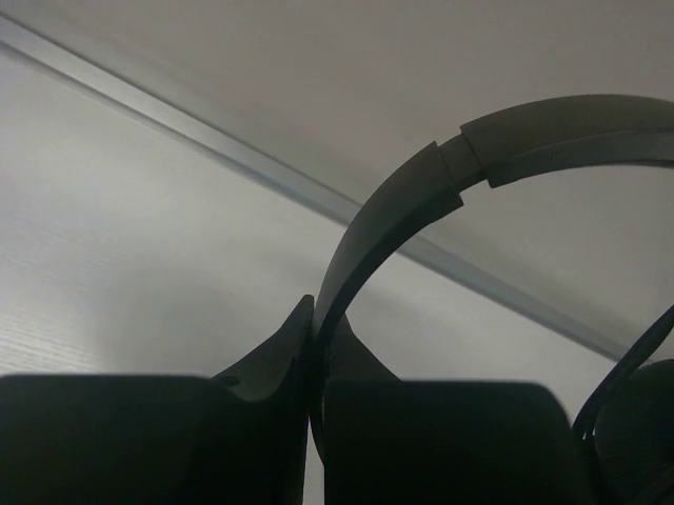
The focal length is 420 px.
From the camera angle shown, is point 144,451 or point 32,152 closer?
point 144,451

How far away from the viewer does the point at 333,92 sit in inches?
13.40

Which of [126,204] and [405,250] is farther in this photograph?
[405,250]

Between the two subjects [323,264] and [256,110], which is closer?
[256,110]

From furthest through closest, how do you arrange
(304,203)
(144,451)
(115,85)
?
1. (304,203)
2. (115,85)
3. (144,451)

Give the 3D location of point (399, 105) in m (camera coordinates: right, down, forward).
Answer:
(0.051, -0.123, 0.338)

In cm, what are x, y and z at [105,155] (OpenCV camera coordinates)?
(-19.6, -8.6, 34.9)

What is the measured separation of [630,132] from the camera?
0.228 feet

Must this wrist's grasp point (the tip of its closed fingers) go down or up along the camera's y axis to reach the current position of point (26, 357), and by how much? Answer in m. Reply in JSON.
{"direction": "down", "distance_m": 0.057}

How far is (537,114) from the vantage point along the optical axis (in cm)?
7.7

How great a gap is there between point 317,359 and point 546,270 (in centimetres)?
50.6

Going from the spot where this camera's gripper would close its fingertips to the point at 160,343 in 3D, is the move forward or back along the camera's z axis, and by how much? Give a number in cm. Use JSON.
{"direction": "forward", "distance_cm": 19.5}

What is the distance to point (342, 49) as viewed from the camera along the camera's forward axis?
1.010 feet

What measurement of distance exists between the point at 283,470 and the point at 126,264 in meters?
0.326

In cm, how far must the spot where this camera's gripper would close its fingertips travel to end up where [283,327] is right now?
4.0

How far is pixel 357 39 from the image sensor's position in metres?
0.299

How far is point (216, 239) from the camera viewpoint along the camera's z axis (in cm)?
38.2

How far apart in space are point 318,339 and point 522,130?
0.206ft

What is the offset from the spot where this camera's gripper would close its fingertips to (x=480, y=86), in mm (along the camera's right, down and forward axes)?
(114, -144, 159)

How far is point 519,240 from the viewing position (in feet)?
1.568

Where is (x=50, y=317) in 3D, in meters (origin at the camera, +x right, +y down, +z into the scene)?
(-0.218, 0.046, 0.310)

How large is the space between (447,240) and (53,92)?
0.422m

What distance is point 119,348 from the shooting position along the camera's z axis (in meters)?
0.329

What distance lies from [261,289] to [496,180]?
0.339 meters

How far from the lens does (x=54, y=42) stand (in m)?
0.345

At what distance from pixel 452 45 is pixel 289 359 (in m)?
0.280

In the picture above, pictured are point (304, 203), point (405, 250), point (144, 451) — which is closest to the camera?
point (144, 451)
